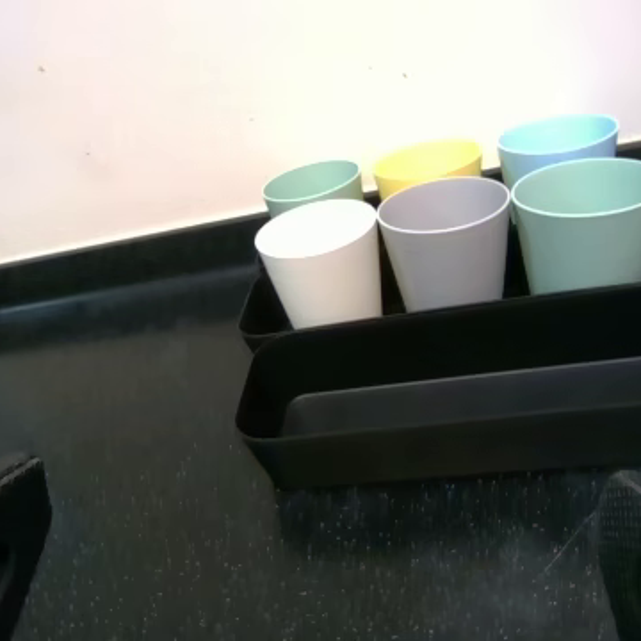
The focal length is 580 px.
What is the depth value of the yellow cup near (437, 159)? 0.469 meters
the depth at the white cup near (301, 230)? 0.387 meters
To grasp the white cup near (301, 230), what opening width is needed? 0.067 meters
